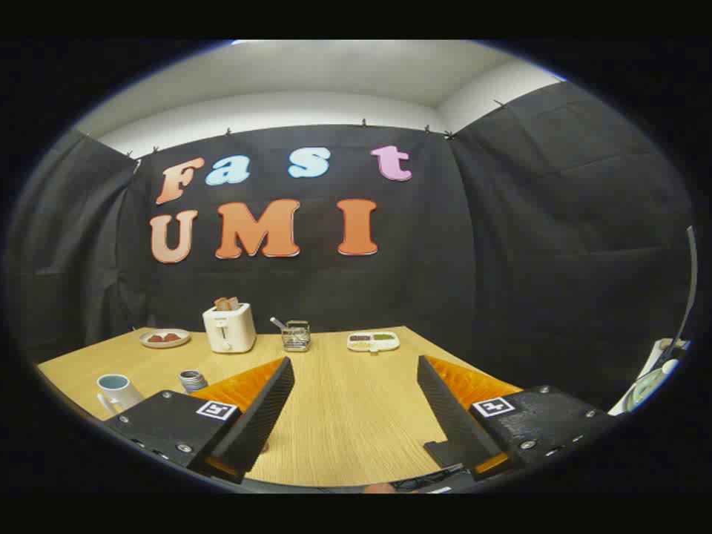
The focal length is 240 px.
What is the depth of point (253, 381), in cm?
11.0
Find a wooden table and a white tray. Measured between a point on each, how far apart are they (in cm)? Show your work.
Wooden table: at (341, 415), depth ≈ 36.2 cm
White tray: at (373, 341), depth ≈ 77.0 cm
Difference in the image plane ≈ 10.3 cm
Depth difference = 77.0 - 36.2 = 40.8 cm
Straight-line distance = sqrt(difference in the image plane^2 + depth difference^2) = sqrt(10.3^2 + 40.8^2) = 42.1 cm
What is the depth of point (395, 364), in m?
0.599
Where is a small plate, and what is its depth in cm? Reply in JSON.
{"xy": [165, 338], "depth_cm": 72.8}
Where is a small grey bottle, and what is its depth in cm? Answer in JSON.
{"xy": [192, 380], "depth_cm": 17.3}
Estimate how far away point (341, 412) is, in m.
0.372
